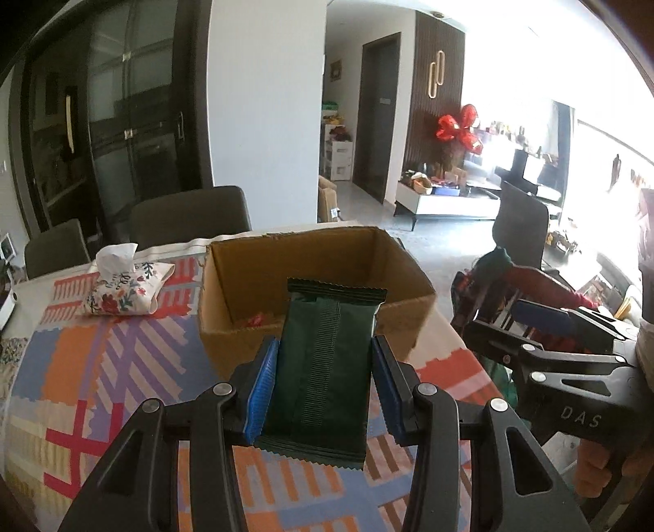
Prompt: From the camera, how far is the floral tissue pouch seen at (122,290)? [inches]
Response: Its depth is about 13.7 inches.

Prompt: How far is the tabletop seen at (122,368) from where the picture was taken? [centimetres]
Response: 28.5 centimetres from the camera.

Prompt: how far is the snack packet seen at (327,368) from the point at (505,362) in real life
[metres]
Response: Around 0.093 metres.

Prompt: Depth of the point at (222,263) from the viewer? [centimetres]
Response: Estimated at 30.7 centimetres.

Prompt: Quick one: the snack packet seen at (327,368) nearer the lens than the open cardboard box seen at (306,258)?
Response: Yes

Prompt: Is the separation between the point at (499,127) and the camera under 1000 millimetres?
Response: No

